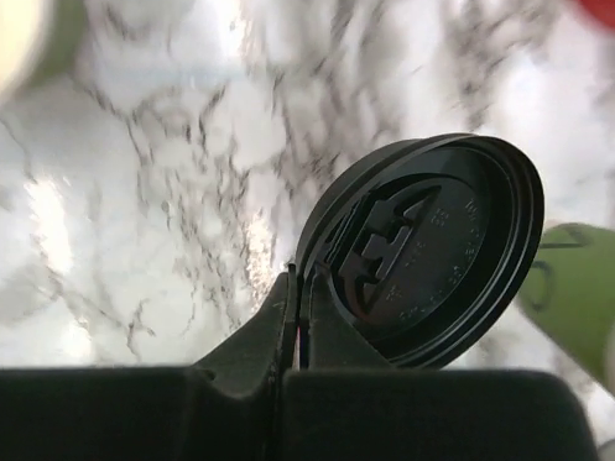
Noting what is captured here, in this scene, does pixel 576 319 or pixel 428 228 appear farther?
pixel 576 319

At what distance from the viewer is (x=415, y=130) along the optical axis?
254 millimetres

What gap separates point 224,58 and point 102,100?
0.058 m

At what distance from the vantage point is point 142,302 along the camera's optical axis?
0.249 meters

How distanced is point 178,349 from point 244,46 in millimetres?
157

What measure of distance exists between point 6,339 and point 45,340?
1.7cm

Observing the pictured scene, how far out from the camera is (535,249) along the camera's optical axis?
176 millimetres

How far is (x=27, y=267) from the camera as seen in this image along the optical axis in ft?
0.762

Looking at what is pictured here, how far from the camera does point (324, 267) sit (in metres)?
0.151

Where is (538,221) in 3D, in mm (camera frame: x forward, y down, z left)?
(172, -3, -84)

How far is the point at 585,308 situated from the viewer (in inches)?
8.53

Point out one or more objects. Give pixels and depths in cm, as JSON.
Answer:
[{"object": "round black lid", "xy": [420, 250], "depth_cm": 16.9}]

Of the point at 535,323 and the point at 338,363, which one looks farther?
the point at 535,323

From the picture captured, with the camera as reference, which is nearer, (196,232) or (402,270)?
(402,270)

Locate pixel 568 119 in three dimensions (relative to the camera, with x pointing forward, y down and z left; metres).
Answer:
(0.271, -0.064, -0.150)

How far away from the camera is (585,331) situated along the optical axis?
0.214 metres

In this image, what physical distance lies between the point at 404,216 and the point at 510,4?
0.524 ft

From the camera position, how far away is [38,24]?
0.376 feet
